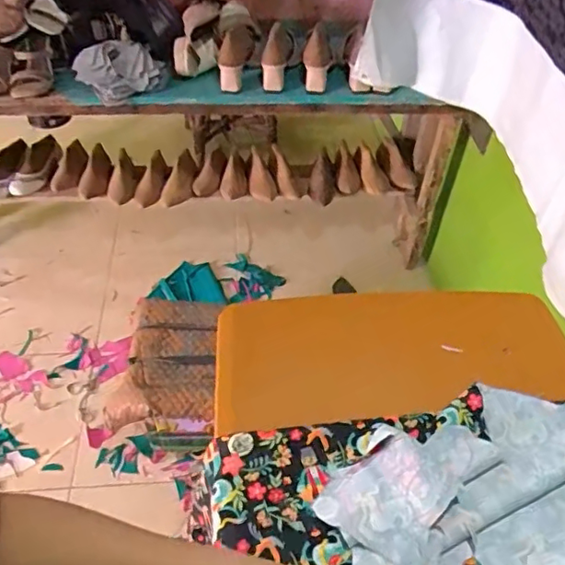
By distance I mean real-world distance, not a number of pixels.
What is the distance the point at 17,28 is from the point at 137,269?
683mm

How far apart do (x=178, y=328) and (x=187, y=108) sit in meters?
0.524

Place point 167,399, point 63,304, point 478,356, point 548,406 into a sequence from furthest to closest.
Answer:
point 63,304 → point 167,399 → point 478,356 → point 548,406

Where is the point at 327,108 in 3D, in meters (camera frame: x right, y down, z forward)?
(0.108, -0.417, 1.390)

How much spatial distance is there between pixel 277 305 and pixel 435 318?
21.6cm

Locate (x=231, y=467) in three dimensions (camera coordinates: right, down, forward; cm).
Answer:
(-5.6, 20.2, 60.6)

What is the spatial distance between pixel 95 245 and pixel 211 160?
1.475 ft

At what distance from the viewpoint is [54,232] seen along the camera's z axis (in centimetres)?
185.8

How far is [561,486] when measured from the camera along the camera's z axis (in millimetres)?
607

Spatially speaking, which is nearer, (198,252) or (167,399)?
(167,399)

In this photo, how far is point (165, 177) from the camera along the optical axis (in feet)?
5.916

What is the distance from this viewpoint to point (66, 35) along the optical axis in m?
1.368

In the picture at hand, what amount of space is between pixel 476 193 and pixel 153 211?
0.913 m

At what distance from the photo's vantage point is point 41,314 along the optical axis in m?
1.648

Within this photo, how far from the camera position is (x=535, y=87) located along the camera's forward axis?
3.830ft

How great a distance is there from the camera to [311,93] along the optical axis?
4.456ft

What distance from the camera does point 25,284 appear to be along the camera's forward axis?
1.720 m

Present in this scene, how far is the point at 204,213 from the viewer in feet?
5.675

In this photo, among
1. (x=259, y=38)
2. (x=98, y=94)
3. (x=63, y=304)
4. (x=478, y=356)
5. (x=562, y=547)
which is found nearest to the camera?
(x=562, y=547)

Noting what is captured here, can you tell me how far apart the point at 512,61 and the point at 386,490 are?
106.9 centimetres

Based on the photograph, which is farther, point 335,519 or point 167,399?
point 167,399

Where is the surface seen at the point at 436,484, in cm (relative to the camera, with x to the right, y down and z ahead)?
(16.1, 21.0, 57.5)

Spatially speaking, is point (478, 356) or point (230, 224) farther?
point (230, 224)
